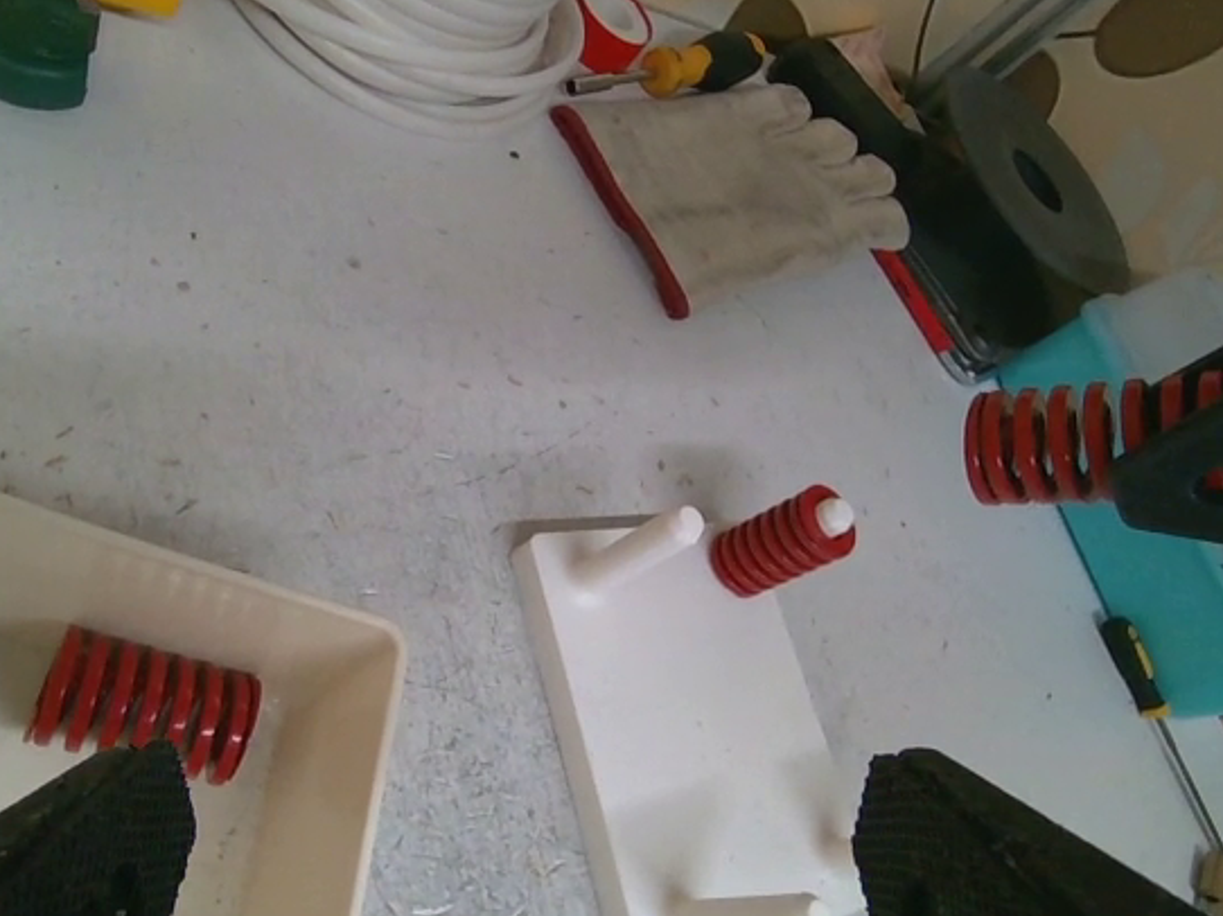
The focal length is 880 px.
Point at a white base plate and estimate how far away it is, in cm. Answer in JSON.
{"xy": [689, 738], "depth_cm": 32.3}
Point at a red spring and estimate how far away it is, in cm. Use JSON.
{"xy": [134, 693], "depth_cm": 21.9}
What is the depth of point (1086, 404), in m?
0.18
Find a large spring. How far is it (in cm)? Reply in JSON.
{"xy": [1036, 447], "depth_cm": 17.9}
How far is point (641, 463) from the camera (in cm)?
39.0
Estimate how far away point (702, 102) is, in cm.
52.4
